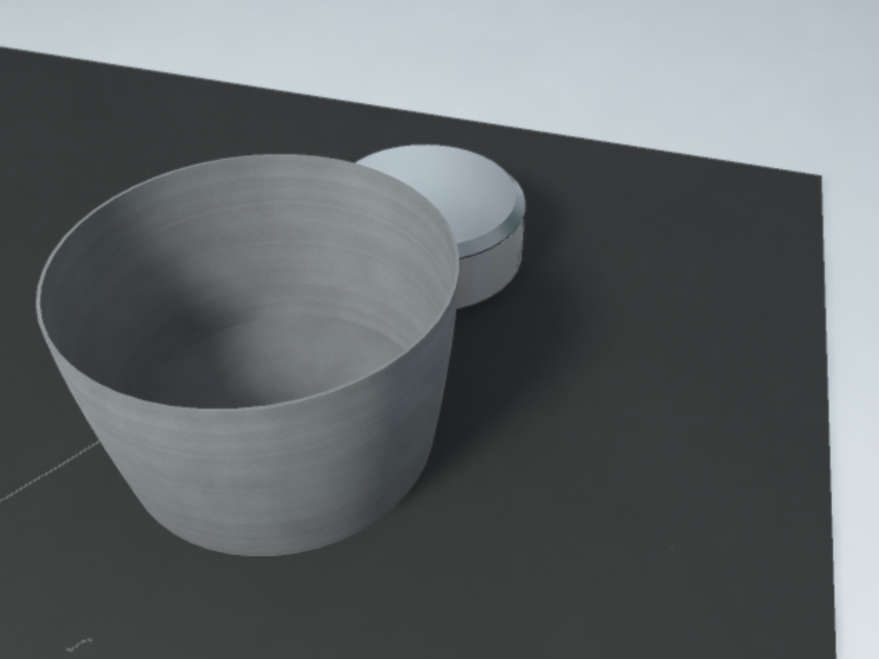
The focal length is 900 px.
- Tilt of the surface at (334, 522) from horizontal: 81°
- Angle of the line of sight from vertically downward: 48°
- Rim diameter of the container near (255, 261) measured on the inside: 4.8 in
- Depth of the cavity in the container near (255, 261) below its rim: 2.7 in
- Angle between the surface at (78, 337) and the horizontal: 85°
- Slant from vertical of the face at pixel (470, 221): 90°
